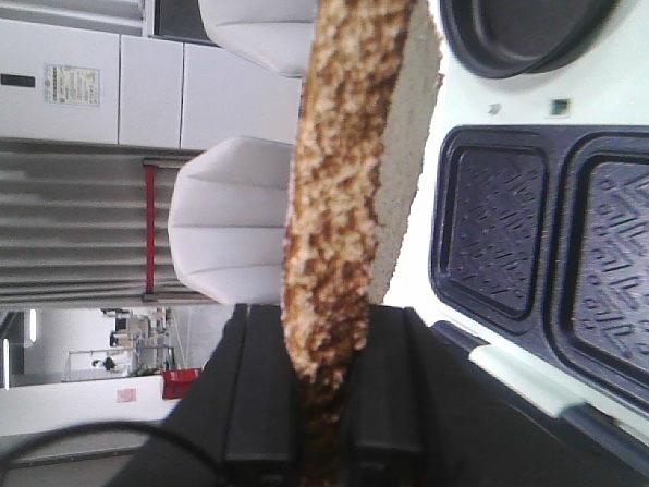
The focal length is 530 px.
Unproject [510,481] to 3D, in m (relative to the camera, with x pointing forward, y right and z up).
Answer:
(0.067, 0.023, -0.029)

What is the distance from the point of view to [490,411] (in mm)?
80

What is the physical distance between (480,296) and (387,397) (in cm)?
30.5

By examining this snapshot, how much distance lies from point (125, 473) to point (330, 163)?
0.166 feet

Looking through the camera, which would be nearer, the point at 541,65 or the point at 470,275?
the point at 541,65

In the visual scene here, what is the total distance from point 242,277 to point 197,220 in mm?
223

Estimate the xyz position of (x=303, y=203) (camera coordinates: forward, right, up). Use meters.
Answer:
(0.085, -0.003, 0.006)

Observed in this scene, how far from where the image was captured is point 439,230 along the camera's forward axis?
42.5cm

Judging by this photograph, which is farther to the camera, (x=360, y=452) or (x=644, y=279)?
(x=644, y=279)

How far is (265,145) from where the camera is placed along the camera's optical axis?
1.467 metres

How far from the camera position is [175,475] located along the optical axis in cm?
7.0

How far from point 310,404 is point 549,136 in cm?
26.8

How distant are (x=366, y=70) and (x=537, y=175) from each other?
0.900 feet

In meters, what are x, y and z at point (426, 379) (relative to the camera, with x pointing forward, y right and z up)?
(0.087, 0.016, -0.022)

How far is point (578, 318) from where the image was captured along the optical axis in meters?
0.298

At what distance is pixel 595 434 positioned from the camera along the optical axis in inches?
10.59

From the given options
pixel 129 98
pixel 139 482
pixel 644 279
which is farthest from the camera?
pixel 129 98

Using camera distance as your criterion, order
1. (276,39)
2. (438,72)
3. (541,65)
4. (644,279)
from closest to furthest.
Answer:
(438,72) < (644,279) < (541,65) < (276,39)

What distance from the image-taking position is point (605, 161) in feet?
0.916

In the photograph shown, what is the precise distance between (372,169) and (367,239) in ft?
0.038

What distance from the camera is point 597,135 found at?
11.09 inches

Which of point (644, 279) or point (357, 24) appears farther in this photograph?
point (644, 279)

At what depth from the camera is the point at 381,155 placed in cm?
8.4
